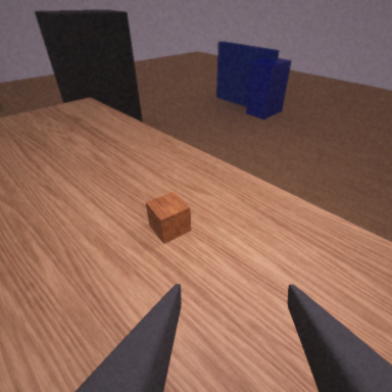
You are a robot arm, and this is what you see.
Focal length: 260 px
Query: Compute the depth of pixel x=61, y=49 in camera coordinates. In m, please. Return JSON.
Result: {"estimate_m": 1.736}
Query: Depth of the block at x=169, y=217 from the viewer in m? Return JSON.
Result: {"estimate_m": 0.381}
Query: In this picture, how far from the camera is pixel x=275, y=287 in m? Return JSON.
Result: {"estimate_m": 0.342}
Query: Find the depth of pixel x=257, y=200. In m, please. Return JSON.
Result: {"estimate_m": 0.485}
